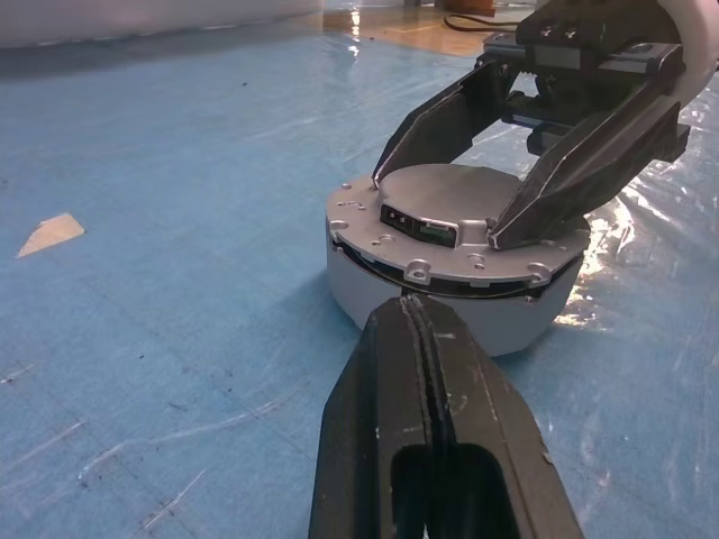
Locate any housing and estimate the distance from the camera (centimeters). (371, 280), 13.6 cm
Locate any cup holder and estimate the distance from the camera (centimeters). No cup holder in view, so I can't say.
